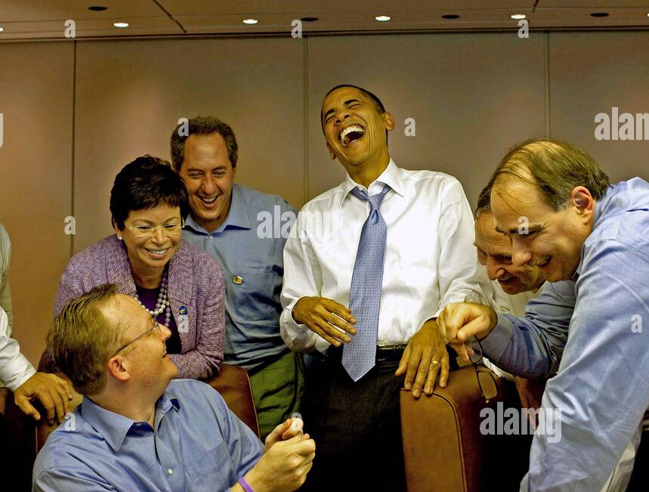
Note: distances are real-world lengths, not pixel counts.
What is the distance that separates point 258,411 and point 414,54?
106 inches

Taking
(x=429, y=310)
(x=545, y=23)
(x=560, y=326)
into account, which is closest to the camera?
(x=560, y=326)

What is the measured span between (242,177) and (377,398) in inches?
102

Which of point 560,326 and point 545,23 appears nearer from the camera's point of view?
point 560,326

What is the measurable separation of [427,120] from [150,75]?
5.55ft

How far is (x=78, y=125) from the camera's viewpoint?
18.2 feet

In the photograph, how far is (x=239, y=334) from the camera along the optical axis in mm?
3486

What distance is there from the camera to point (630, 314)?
1.78 meters

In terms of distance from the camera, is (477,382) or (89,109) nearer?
(477,382)

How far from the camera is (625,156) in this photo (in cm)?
534

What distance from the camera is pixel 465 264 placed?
316cm

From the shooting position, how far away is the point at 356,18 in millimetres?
5015

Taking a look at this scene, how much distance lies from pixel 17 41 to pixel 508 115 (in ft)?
9.83

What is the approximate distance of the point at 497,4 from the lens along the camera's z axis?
4.77m

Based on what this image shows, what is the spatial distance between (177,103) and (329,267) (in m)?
2.46

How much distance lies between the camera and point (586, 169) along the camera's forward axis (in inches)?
78.2

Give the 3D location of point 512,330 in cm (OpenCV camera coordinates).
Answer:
(50, 22, 238)

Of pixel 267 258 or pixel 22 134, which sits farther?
pixel 22 134

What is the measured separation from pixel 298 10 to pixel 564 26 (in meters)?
1.53

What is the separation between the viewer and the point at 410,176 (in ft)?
11.0

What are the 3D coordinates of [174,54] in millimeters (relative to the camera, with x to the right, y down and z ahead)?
(-892, -1139, 5328)

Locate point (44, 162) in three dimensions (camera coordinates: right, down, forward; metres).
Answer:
(-1.76, -0.53, 5.59)

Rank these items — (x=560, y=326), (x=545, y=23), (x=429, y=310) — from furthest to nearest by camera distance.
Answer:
(x=545, y=23), (x=429, y=310), (x=560, y=326)
